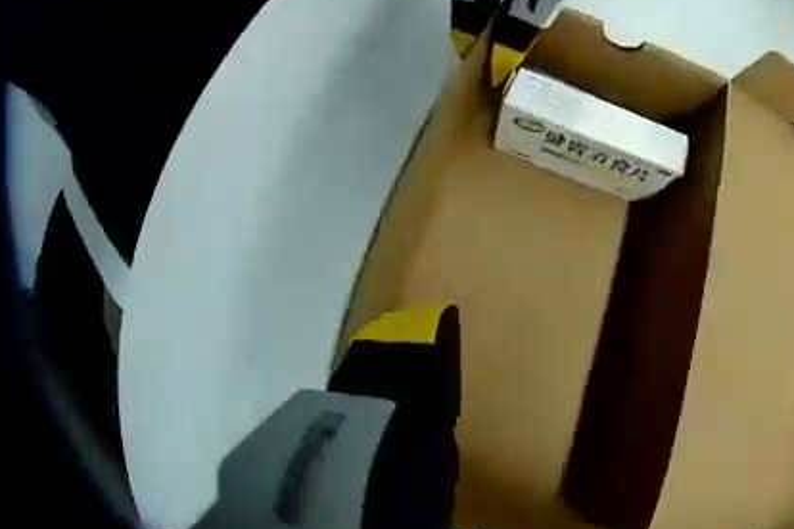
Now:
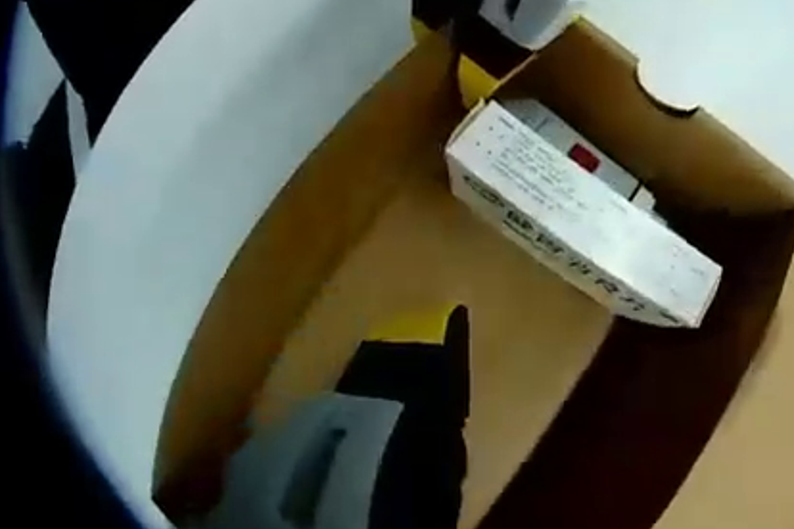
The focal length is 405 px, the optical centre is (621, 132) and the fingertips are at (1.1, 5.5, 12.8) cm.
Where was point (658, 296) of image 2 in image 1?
[655, 157]
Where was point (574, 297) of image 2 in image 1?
[599, 195]
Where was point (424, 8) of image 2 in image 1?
[461, 22]
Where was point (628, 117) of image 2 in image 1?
[601, 60]
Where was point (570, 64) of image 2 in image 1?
[559, 38]
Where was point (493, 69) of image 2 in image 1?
[519, 48]
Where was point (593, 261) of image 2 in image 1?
[608, 144]
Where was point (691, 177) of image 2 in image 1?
[650, 89]
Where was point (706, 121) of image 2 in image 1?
[651, 50]
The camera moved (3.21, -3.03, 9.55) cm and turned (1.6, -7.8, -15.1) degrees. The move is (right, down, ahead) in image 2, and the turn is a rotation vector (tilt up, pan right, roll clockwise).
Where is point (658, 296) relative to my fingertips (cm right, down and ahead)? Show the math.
Same point in image 1: (655, 157)
Lens distortion: too large to triangulate
Estimated depth: about 14.0 cm
Right of the camera: about 1.4 cm
Down from the camera: about 6.0 cm
From the fingertips = (right, down, depth) - fingertips = (1.4, 6.0, 14.0) - (1.1, 5.5, 12.8) = (0.3, 0.5, 1.2) cm
Between the fingers? maybe
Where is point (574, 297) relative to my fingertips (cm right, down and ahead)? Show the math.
Same point in image 1: (599, 195)
Lens distortion: too large to triangulate
Estimated depth: about 18.9 cm
Right of the camera: about -2.3 cm
Down from the camera: about 8.3 cm
From the fingertips = (right, down, depth) - fingertips = (-2.3, 8.3, 18.9) - (1.1, 5.5, 12.8) = (-3.4, 2.8, 6.1) cm
Between the fingers? no
